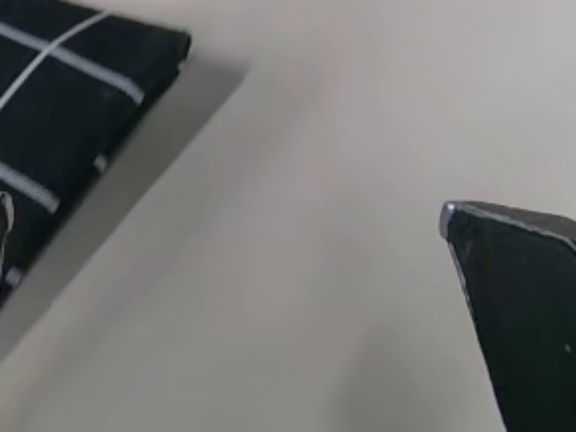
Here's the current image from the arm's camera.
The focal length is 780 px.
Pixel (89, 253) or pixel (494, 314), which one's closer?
Pixel (494, 314)

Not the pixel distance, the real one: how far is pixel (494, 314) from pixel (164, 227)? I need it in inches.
4.4in

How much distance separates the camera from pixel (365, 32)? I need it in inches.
8.6in

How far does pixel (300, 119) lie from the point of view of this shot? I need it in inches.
8.1in

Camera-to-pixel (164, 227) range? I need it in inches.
7.7in

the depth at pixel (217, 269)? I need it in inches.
7.3in

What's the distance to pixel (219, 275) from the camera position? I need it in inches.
7.3in

